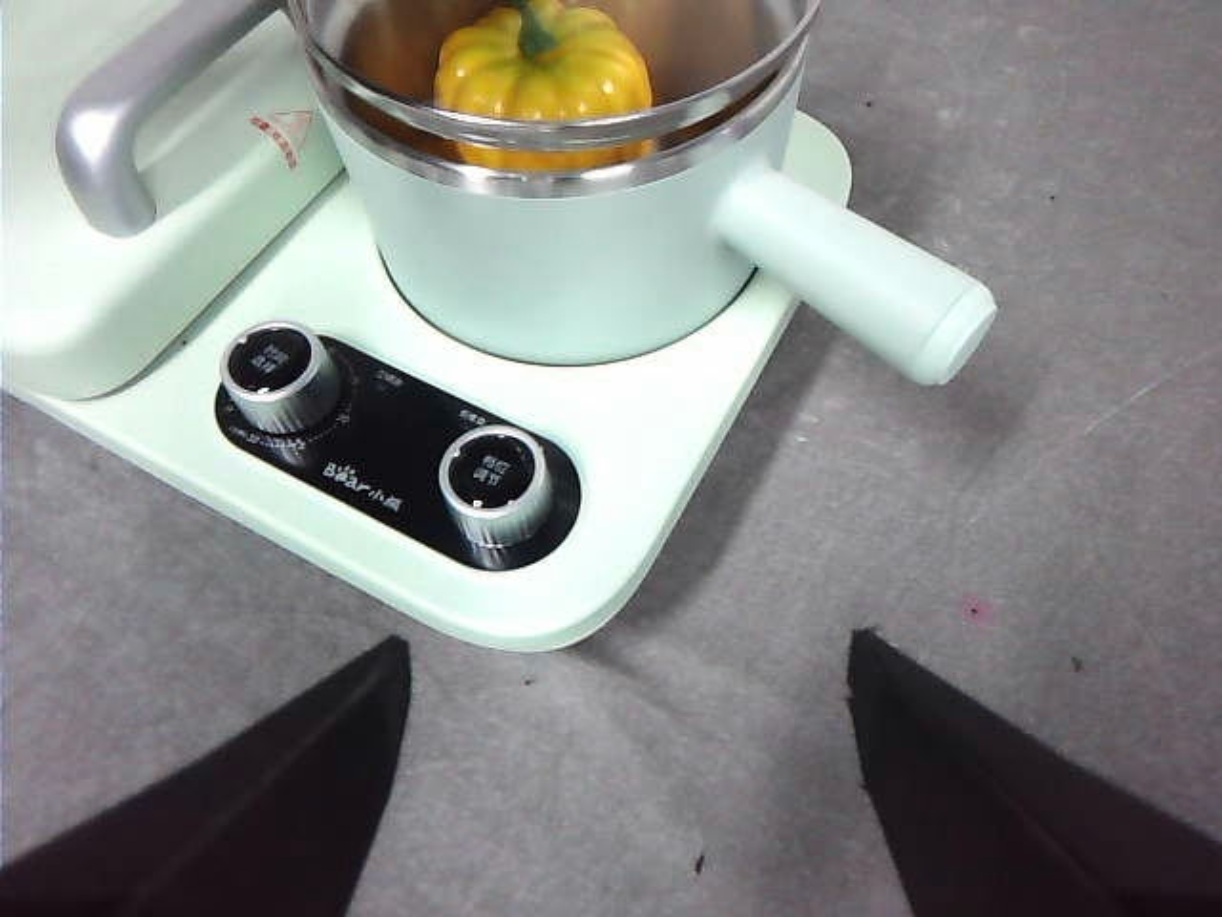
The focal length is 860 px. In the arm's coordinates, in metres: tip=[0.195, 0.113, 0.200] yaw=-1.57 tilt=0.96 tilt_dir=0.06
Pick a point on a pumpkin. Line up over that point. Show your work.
Pumpkin: pixel (543, 69)
Going straight down, the gripper lands at: (668, 867)
Offset right in the image ~ -0.037 m
Offset up in the image ~ 0.236 m
Image right, in the arm's axes = (cos(yaw), sin(yaw)) = (cos(-1.57), sin(-1.57)) = (0.001, -1.000)
Image up, in the arm's axes = (-sin(yaw), cos(yaw)) = (1.000, 0.001)
Move = offset right * image right + offset up * image up = -0.037 * (0.001, -1.000) + 0.236 * (1.000, 0.001) = (0.236, 0.037) m
Goal = tip + move = (0.195, 0.113) + (0.236, 0.037) = (0.431, 0.150) m
Distance to move = sqrt(0.236**2 + 0.037**2) = 0.239 m
Lined up before the move (within 0.02 m)? 0.239 >= 0.02, so no
